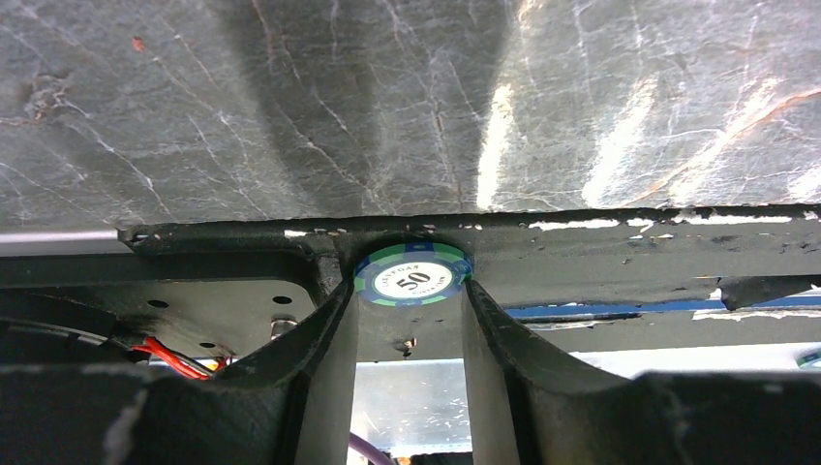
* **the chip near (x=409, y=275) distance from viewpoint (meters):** 0.13
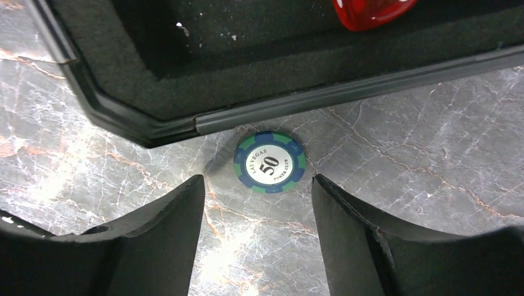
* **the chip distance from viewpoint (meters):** 0.15
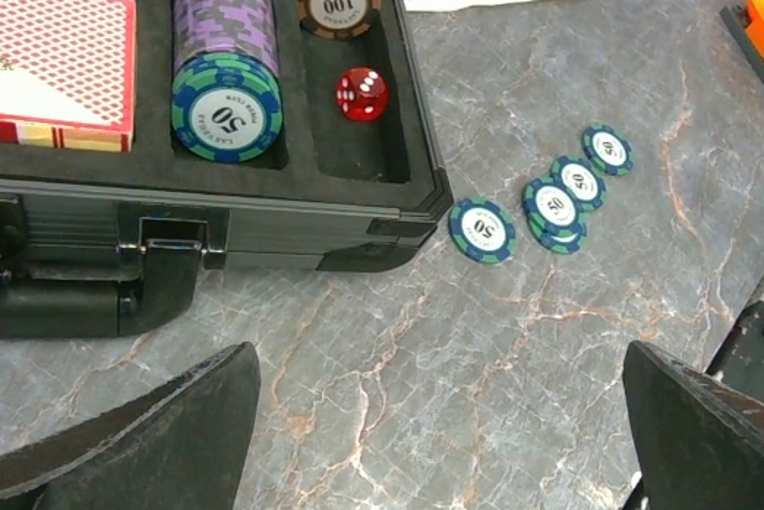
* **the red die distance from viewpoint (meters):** 0.28
